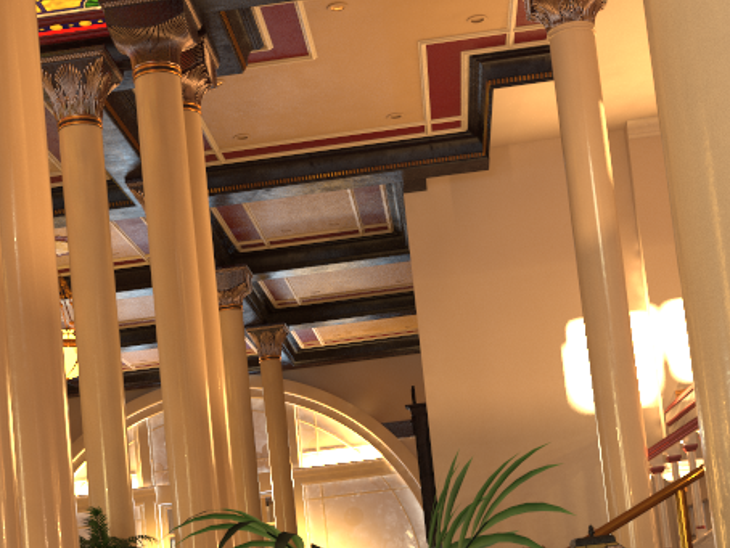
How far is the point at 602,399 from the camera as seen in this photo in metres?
10.3

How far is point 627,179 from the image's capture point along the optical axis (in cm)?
1647

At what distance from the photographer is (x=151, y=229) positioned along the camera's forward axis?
34.6ft

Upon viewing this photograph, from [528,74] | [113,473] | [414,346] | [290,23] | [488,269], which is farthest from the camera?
[414,346]

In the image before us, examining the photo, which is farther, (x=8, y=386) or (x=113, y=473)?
(x=113, y=473)

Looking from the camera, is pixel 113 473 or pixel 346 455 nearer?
pixel 113 473

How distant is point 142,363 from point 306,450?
361cm

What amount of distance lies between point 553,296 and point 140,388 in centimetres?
1305

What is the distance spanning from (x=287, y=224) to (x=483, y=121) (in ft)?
13.8

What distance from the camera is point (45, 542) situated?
6.08 meters

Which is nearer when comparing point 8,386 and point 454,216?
point 8,386

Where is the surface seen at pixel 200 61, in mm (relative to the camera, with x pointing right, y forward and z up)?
(-1341, 11521, 1677)

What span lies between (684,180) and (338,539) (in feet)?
83.1

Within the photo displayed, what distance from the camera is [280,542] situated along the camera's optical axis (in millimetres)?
1769

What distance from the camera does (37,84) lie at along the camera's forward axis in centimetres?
668

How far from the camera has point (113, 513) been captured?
35.7ft

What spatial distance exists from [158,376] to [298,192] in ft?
38.7

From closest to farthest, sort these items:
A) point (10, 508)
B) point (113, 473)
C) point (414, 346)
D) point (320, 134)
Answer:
point (10, 508) → point (113, 473) → point (320, 134) → point (414, 346)

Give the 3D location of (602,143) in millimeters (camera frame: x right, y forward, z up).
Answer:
(1784, 10764, 965)

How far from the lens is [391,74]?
13791 mm

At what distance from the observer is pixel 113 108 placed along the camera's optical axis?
43.2 ft

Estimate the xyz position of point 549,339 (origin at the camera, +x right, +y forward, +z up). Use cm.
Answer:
(214, 1611, -77)

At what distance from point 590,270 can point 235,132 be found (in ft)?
17.9
